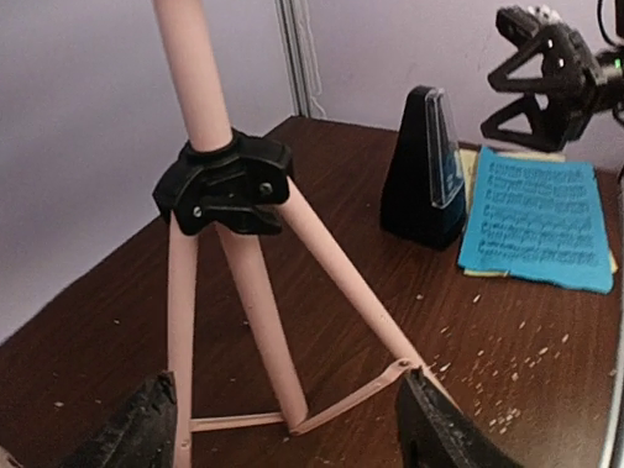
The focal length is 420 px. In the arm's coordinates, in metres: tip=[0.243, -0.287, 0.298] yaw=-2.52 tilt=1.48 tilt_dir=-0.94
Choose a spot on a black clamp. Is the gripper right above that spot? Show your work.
Black clamp: at (223, 184)
Spot straight below the gripper: below the picture
Offset right in the picture ≈ -0.026 m
Offset up in the picture ≈ 0.095 m
Picture right, in the arm's axes = (cos(yaw), sin(yaw)) = (cos(-2.52), sin(-2.52)) = (-0.813, -0.582)
Picture up, in the arm's axes = (-sin(yaw), cos(yaw)) = (0.582, -0.813)
Move = offset right × picture right + offset up × picture up = -0.026 × (-0.813, -0.582) + 0.095 × (0.582, -0.813) = (0.076, -0.062) m
Target = tip + move = (0.243, -0.287) + (0.076, -0.062) = (0.319, -0.349) m
Length of the move = √(0.076² + (-0.062)²) = 0.098 m
Lined up (within 0.02 m)? 0.098 ≥ 0.02, so no
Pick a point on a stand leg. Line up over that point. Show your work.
Stand leg: at (241, 248)
Spot straight below the gripper: below the picture
Offset right in the picture ≈ -0.031 m
Offset up in the picture ≈ 0.113 m
Picture right, in the arm's axes = (cos(yaw), sin(yaw)) = (cos(-2.52), sin(-2.52)) = (-0.813, -0.582)
Picture up, in the arm's axes = (-sin(yaw), cos(yaw)) = (0.582, -0.813)
Move = offset right × picture right + offset up × picture up = -0.031 × (-0.813, -0.582) + 0.113 × (0.582, -0.813) = (0.091, -0.074) m
Target = tip + move = (0.243, -0.287) + (0.091, -0.074) = (0.334, -0.361) m
Length of the move = √(0.091² + (-0.074)²) = 0.117 m
Lined up to begin with (within 0.02 m)? 0.117 ≥ 0.02, so no
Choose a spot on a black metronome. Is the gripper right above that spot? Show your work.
Black metronome: at (423, 201)
Spot straight below the gripper: below the picture
Offset right in the picture ≈ 0.138 m
Offset up in the picture ≈ 0.370 m
Picture right, in the arm's axes = (cos(yaw), sin(yaw)) = (cos(-2.52), sin(-2.52)) = (-0.813, -0.582)
Picture up, in the arm's axes = (-sin(yaw), cos(yaw)) = (0.582, -0.813)
Move = offset right × picture right + offset up × picture up = 0.138 × (-0.813, -0.582) + 0.370 × (0.582, -0.813) = (0.103, -0.381) m
Target = tip + move = (0.243, -0.287) + (0.103, -0.381) = (0.346, -0.668) m
Length of the move = √(0.103² + (-0.381)²) = 0.395 m
Lined up (within 0.02 m)? 0.395 ≥ 0.02, so no
